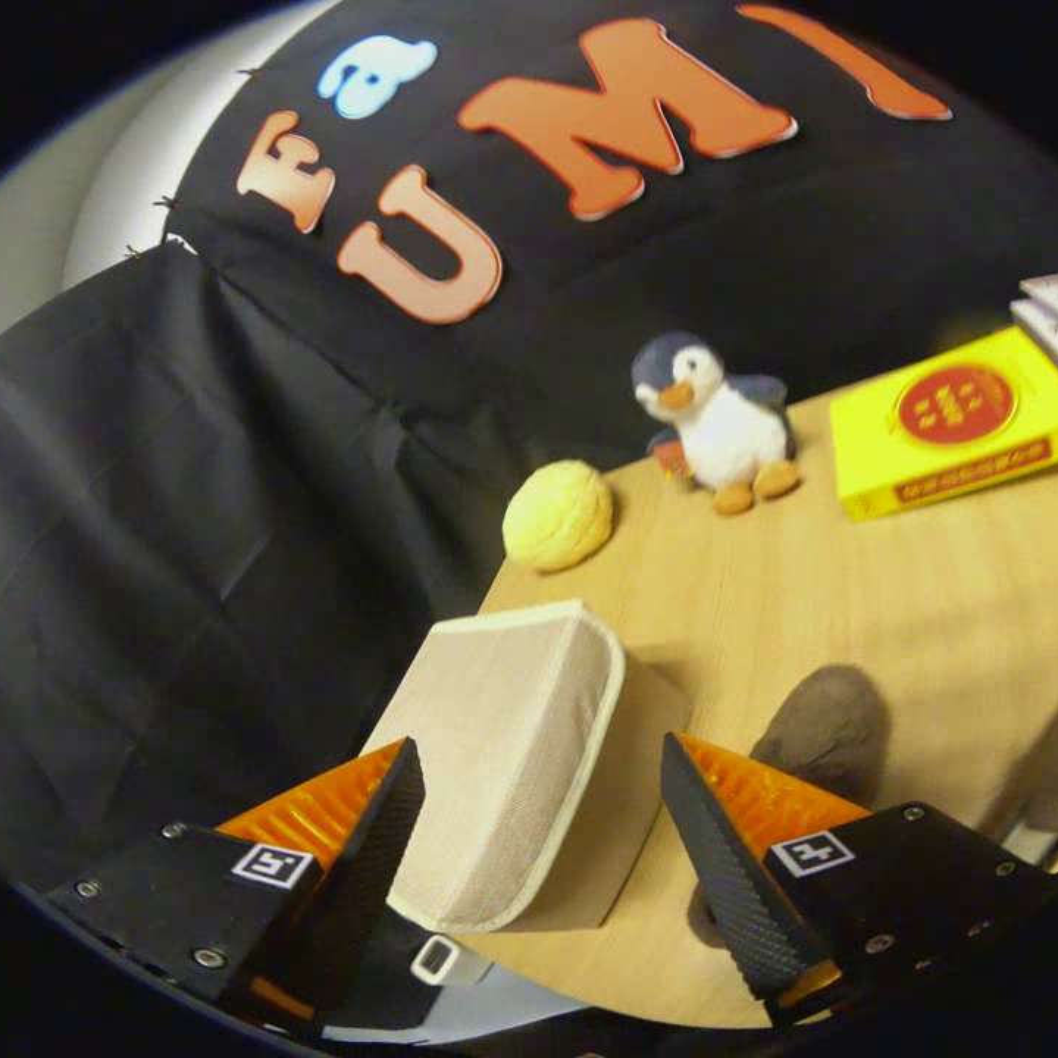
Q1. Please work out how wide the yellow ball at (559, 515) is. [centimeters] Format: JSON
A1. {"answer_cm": 14.9}

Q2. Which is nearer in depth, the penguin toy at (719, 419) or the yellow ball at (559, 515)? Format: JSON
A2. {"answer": "penguin toy"}

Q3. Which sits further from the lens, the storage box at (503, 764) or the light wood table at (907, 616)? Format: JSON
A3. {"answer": "light wood table"}

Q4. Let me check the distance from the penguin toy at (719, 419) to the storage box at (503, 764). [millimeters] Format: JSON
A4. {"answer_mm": 443}

